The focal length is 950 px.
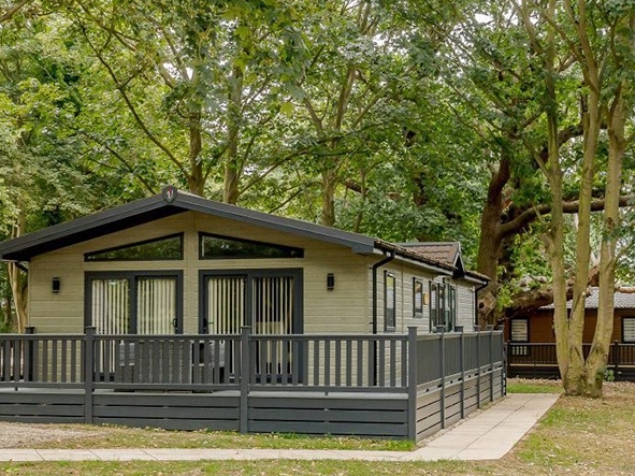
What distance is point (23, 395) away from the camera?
13206 mm

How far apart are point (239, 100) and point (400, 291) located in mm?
7934

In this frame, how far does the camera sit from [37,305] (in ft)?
48.6

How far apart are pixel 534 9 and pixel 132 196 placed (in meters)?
12.9

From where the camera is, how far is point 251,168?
2506 centimetres

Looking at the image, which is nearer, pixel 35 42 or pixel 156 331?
pixel 156 331

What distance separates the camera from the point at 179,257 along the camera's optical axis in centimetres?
1439

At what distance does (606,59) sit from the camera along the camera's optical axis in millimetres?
18560

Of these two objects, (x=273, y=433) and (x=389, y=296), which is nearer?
(x=273, y=433)

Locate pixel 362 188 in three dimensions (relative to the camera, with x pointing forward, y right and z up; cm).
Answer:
(2720, 129, 141)

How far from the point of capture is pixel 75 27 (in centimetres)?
1742

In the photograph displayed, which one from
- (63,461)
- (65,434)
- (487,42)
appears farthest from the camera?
(487,42)

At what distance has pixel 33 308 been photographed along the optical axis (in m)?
14.9

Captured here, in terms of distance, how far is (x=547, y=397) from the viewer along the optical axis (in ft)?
65.8

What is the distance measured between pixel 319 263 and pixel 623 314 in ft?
68.1

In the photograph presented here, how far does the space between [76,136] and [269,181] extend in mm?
5551

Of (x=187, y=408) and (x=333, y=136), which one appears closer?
(x=187, y=408)

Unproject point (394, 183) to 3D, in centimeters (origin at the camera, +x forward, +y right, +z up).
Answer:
(2600, 211, 150)

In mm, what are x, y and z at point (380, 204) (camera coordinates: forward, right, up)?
(24877, 1657, 869)

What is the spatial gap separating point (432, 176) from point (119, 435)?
46.6 ft

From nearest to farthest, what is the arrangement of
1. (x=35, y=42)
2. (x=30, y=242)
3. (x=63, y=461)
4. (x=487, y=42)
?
(x=63, y=461) → (x=30, y=242) → (x=487, y=42) → (x=35, y=42)

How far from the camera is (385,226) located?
25262mm

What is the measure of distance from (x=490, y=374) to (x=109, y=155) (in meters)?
11.8
